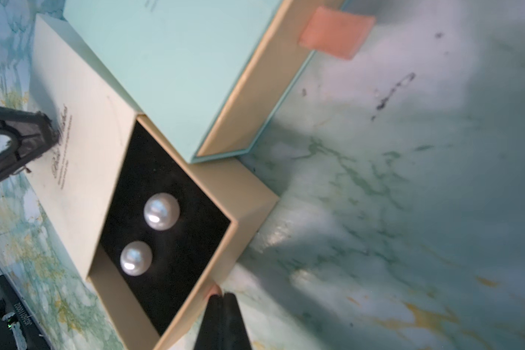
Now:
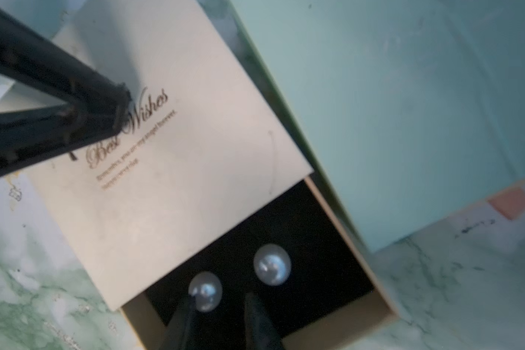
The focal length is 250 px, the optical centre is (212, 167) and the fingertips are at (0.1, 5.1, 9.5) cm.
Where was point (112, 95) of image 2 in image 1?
[30, 121]
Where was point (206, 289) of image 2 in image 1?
[133, 255]
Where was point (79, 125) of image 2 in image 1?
[16, 147]
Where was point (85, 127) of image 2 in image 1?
[20, 147]
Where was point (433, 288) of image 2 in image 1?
[374, 197]
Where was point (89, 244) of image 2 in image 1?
[65, 233]
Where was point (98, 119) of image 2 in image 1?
[29, 140]
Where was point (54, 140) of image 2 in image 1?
[6, 160]
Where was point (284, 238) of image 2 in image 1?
[161, 180]
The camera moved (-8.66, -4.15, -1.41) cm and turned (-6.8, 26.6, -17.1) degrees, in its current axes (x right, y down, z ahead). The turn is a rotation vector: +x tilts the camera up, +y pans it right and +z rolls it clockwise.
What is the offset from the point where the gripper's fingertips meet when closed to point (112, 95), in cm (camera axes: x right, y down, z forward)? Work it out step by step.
In image 1: (30, 121)
Lens distortion: small
With the camera's turn undone = (30, 121) rotated by (6.8, -26.6, 17.1) degrees = (-239, -80)
Disparity in x = -239 - 112 = -351 px
Pixels from centre = -239 - 212 = -451 px
Depth = (focal length * move right - pixels from centre * move ahead) / disparity = (250 * (-8.66) - (-451) * (-1.41)) / (-351) = (-2165 - 635.91) / (-351) = -2800.91 / (-351) = 8.0 cm
Right of the camera = (x - centre x) * depth / focal length = (112 - 212) * 8.0 / 250 = -3.2 cm
Down from the camera = (y - centre y) * depth / focal length = (95 - 167) * 8.0 / 250 = -2.3 cm
From the fingertips = (right, down, depth) - fingertips = (-3.2, -2.3, 8.0) - (0.1, 5.1, 9.5) = (-3.3, -7.4, -1.5) cm
If I closed now, would that point be between the fingertips? no
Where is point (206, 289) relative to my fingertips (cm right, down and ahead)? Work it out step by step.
In image 1: (133, 255)
Lens distortion: small
With the camera's turn undone = (133, 255) rotated by (6.8, -26.6, 17.1) degrees = (-52, 191)
Disparity in x = -52 - 206 = -258 px
Pixels from centre = -52 - 212 = -264 px
Depth = (focal length * move right - pixels from centre * move ahead) / disparity = (250 * (-8.66) - (-264) * (-1.41)) / (-258) = (-2165 - 372.24) / (-258) = -2537.24 / (-258) = 9.8 cm
Right of the camera ≈ -0.2 cm
Down from the camera ≈ 4.5 cm
From the fingertips = (right, down, depth) - fingertips = (-0.2, 4.5, 9.8) - (0.1, 5.1, 9.5) = (-0.3, -0.6, 0.3) cm
If I closed now, would that point be between the fingertips? maybe
